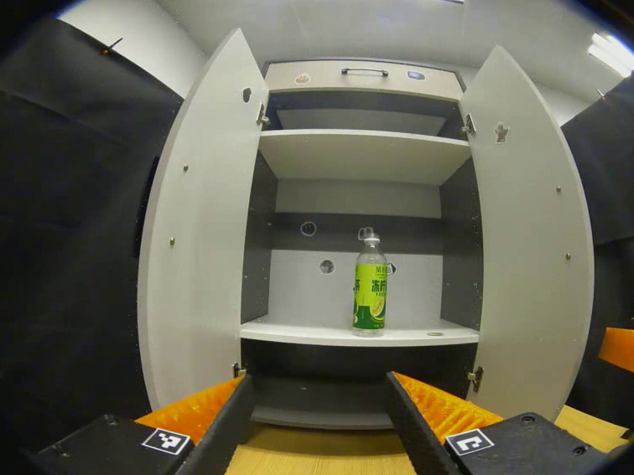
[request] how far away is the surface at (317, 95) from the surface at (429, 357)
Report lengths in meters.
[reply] Looks like 0.857 m.
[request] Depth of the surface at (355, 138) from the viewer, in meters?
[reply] Maybe 0.544 m.
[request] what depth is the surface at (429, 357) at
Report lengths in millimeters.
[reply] Looks like 661 mm.
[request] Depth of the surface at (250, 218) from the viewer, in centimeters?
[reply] About 55.4 cm.
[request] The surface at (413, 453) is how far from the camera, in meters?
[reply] Maybe 0.072 m.
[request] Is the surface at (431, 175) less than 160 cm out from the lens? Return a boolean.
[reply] true
